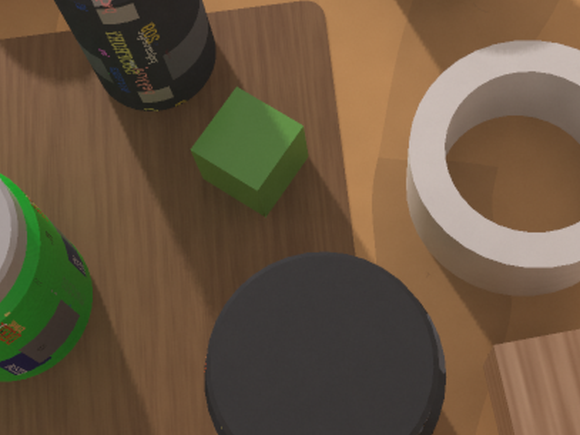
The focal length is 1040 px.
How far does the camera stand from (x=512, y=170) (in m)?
0.50

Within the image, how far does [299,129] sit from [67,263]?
12.0cm

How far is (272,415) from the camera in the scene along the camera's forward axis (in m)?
0.35

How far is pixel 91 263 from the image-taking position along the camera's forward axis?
19.86 inches

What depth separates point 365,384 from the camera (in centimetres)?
34.8

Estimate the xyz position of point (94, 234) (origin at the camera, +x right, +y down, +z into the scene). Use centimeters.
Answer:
(-9.5, 0.8, 50.9)

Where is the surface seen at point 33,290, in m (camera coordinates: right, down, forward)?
(-0.102, 0.029, 0.417)

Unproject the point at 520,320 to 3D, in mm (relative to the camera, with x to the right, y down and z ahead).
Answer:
(107, 47, 480)

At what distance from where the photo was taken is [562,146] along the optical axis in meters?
0.51

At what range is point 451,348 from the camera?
0.48 m

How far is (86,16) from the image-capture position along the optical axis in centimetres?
43.5

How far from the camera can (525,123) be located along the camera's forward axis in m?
0.51

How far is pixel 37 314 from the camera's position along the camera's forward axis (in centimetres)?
43.1
